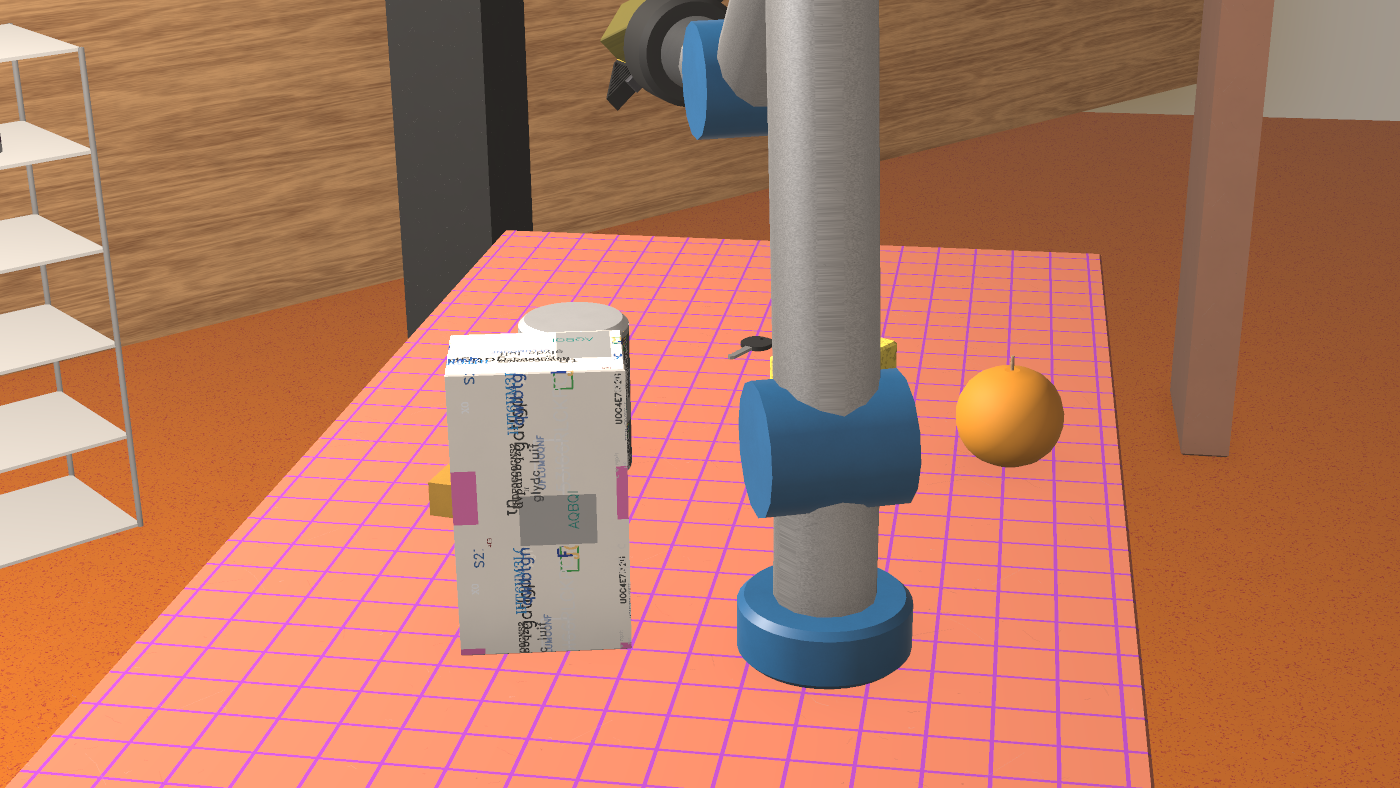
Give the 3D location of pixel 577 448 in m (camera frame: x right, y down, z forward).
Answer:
(-0.066, 0.029, 1.042)

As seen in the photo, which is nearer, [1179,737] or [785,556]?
[785,556]

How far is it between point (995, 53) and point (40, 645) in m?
3.434

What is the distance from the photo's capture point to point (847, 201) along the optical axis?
3.212 feet

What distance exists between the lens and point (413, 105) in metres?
2.946

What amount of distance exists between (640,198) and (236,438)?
1518 mm

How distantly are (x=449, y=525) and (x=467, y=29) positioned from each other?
1.772 metres

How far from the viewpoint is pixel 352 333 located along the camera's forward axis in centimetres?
390.9

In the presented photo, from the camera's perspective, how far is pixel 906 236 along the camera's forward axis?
4.514 m

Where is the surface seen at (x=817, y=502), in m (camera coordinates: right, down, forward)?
(0.062, 0.057, 1.018)

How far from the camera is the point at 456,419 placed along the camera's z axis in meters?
1.031

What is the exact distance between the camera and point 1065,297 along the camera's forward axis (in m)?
1.663

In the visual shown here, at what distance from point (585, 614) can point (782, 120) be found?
300 mm

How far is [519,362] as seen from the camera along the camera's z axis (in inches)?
40.89

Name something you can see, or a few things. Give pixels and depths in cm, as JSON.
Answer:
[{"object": "box", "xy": [539, 491], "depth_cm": 104.9}]

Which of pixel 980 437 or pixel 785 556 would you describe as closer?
pixel 785 556

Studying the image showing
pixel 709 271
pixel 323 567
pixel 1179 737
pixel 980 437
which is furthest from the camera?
pixel 1179 737

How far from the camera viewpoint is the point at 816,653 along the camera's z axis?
3.391 ft
